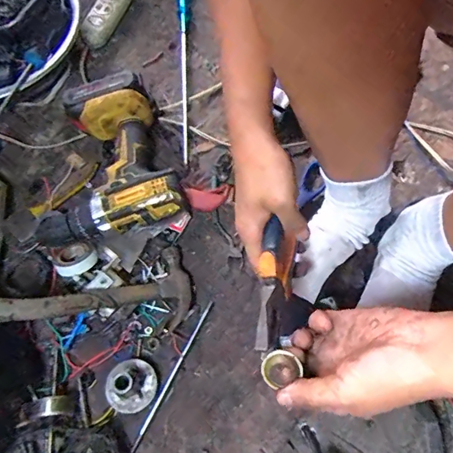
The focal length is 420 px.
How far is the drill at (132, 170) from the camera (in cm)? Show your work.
Edge pixels: (123, 70), (123, 233)
True size ≈ 22.1 cm
Size in the image = 233 − 70 = 163 px
Distance = focal length × true size / size in the image = 420 × 22.1 / 163 = 56.9 cm
